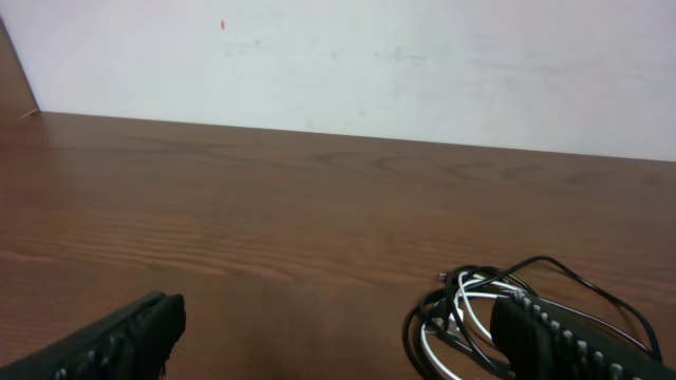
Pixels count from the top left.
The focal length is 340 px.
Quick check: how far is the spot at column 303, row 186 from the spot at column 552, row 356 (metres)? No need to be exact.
About 0.39 m, straight-line.
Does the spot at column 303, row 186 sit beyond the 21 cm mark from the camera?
yes
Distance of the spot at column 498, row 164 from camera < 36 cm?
no
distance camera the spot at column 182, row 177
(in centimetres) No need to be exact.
I'd estimate 44 cm.
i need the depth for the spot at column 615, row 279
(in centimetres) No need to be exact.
Its depth is about 35 cm.
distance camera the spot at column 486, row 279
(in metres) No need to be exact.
Roughly 0.31 m.
